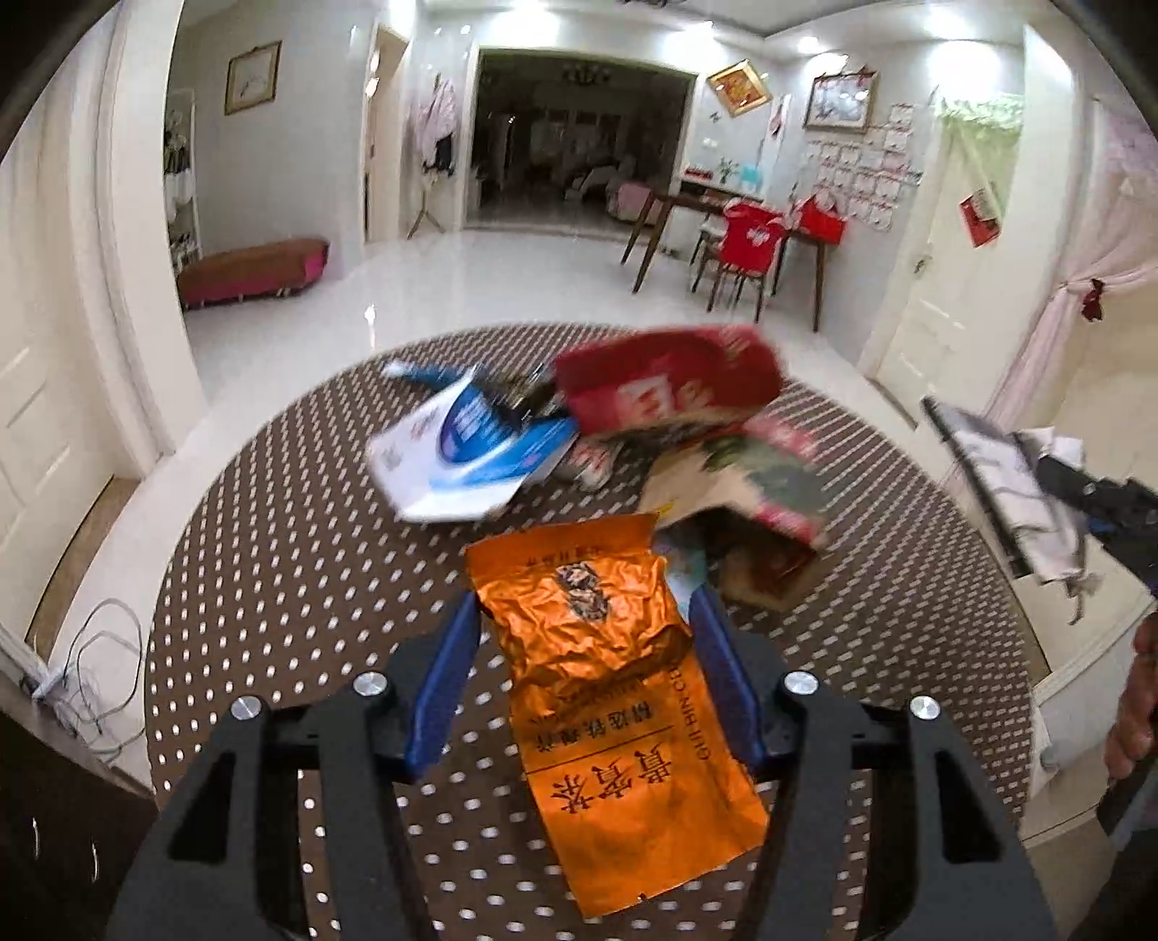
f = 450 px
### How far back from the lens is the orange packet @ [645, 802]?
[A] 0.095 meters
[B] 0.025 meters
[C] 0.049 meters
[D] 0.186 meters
A

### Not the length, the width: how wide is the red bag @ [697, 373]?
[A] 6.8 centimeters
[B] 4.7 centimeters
B

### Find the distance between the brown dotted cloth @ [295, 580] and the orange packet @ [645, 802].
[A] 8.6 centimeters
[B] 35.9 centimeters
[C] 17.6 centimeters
C

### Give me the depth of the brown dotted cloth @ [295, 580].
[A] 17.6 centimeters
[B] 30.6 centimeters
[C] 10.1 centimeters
A

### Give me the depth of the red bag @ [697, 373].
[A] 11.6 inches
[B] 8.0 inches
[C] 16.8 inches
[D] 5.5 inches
B

